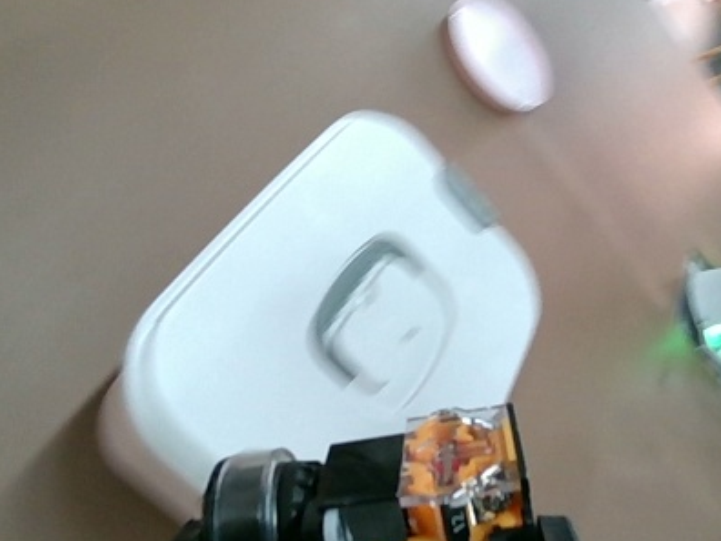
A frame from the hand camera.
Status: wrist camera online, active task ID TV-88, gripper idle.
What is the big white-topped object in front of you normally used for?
Storing things
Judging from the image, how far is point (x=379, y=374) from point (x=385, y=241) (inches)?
About 4 in
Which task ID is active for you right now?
TV-88
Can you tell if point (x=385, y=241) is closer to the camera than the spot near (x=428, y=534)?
Nope
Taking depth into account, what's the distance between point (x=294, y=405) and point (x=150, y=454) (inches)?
About 3 in
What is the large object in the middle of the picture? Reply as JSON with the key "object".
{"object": "lidded container"}
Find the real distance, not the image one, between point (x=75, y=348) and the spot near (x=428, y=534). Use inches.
About 17 in
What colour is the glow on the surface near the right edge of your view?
Green
